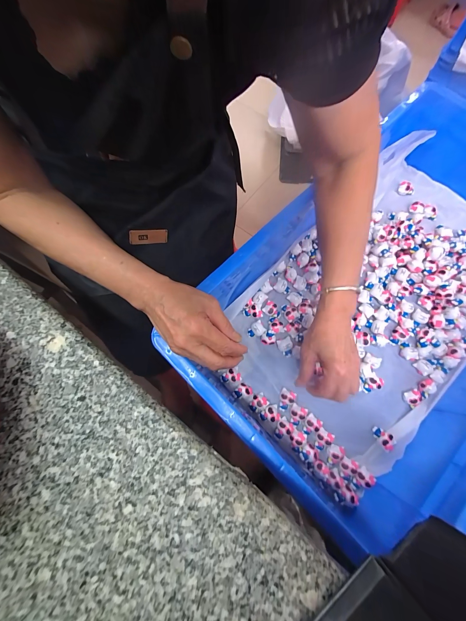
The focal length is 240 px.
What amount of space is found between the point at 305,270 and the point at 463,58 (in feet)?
1.898

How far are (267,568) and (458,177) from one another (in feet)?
2.354

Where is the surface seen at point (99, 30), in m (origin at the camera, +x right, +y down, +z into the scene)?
(-0.111, -0.232, 0.200)

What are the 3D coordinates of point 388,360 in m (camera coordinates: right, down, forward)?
(0.278, 0.089, 0.432)

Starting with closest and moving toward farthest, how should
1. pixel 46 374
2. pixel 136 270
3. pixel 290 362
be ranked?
pixel 46 374, pixel 136 270, pixel 290 362

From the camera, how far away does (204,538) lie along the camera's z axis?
0.531 feet

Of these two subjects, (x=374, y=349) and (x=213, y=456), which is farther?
(x=374, y=349)

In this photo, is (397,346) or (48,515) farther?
(397,346)

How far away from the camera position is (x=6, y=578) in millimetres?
155

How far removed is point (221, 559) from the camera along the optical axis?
0.520 feet

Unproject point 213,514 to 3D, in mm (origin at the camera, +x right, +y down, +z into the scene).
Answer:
(-13, 140, 166)

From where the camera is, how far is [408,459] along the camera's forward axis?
360 mm

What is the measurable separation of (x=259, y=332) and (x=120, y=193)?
1.049 feet

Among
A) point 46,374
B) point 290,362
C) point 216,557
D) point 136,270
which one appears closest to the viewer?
point 216,557

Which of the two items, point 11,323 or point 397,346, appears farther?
point 397,346

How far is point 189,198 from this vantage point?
0.381 m

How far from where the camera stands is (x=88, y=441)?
177mm

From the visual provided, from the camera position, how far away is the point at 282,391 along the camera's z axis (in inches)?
16.16

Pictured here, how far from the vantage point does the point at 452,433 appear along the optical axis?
0.342m

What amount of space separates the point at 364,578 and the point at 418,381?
14.45 inches

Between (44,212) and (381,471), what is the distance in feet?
1.859

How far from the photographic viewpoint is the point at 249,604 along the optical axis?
15.2 cm

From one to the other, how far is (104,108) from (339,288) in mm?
300
